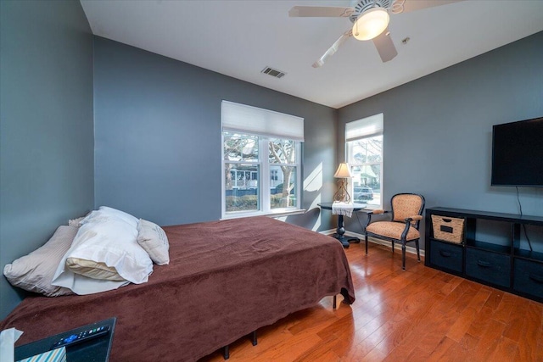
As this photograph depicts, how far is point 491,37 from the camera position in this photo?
218 centimetres

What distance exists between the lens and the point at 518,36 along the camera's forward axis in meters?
2.15

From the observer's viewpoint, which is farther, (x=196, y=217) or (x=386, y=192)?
(x=386, y=192)

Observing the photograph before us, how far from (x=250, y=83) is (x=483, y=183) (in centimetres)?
352

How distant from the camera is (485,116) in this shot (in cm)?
248

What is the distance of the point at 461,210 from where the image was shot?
2.55 metres

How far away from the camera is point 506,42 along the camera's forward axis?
7.45 ft

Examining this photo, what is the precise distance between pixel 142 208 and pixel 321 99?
353cm

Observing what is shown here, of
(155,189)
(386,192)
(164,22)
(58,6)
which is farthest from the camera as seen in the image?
(386,192)

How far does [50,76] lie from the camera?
129cm

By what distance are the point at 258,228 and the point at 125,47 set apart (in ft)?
8.72

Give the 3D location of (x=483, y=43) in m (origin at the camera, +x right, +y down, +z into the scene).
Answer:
(2.46, -1.60, 2.27)

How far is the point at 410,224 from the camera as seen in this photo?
2.73 meters

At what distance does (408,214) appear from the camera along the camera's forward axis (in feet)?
10.0

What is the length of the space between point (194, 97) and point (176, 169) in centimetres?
102

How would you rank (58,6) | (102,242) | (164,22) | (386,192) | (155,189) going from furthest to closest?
1. (386,192)
2. (155,189)
3. (164,22)
4. (58,6)
5. (102,242)

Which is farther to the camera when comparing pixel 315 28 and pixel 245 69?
pixel 245 69

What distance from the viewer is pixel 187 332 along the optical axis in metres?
1.16

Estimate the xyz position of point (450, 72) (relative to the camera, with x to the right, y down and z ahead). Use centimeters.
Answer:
(252, -153, 274)

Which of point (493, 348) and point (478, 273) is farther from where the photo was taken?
point (478, 273)

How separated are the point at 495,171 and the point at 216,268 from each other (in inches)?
127

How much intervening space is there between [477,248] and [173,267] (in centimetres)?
322

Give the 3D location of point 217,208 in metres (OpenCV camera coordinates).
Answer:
(-0.80, 0.42, 2.91)
